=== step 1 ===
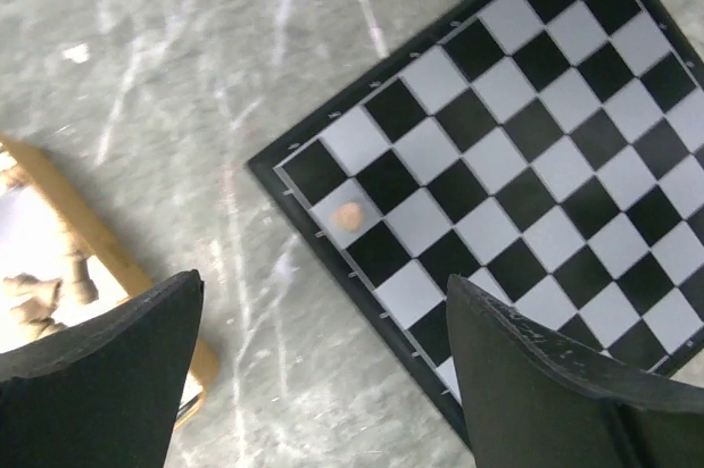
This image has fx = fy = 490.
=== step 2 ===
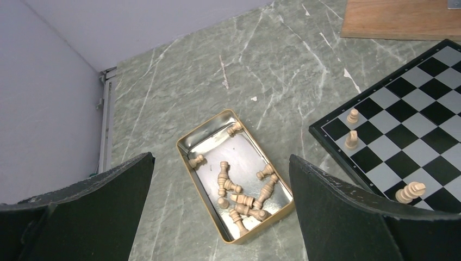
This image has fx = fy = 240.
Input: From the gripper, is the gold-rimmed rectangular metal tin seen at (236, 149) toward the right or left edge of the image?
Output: right
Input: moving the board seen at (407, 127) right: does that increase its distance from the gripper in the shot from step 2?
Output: Yes.
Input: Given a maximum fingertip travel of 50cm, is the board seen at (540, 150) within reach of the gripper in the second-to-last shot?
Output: Yes.
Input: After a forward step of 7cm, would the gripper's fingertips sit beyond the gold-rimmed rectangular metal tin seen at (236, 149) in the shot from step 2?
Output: No.
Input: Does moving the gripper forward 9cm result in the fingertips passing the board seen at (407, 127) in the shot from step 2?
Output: No.
